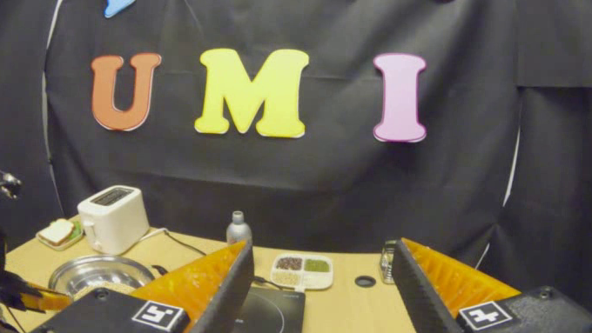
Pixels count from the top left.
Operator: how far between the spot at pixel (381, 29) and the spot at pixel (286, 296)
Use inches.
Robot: Best guess: 33.3 in.
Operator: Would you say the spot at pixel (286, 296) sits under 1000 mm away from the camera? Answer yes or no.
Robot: yes
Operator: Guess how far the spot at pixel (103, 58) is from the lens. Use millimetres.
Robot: It's 811 mm away.
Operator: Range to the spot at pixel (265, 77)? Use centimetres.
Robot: It's roughly 79.3 cm from the lens.
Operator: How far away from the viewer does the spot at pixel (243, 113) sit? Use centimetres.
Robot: It's 82.1 cm away.
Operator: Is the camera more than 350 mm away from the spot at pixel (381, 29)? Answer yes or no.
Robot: yes
